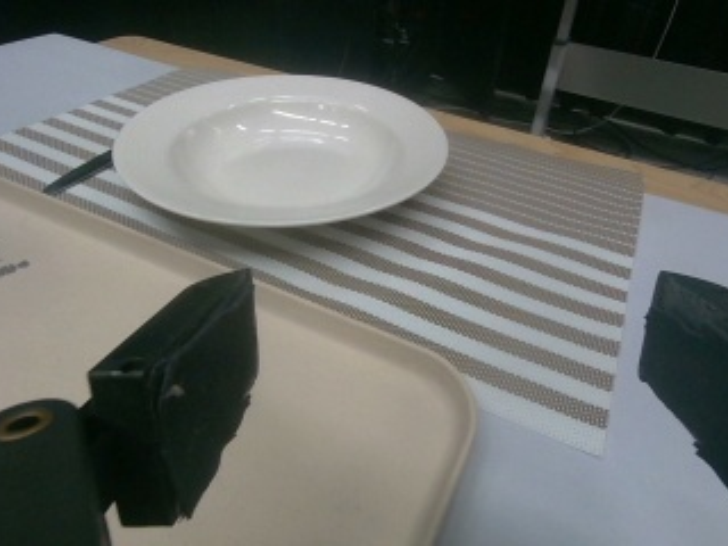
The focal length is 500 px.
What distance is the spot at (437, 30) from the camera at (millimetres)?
1865 millimetres
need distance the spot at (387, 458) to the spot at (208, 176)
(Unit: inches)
9.0 inches
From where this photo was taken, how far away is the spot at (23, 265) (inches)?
10.9 inches
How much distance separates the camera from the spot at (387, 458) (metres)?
0.195 metres
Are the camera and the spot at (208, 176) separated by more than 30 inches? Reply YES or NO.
NO
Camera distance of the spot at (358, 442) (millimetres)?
200 millimetres
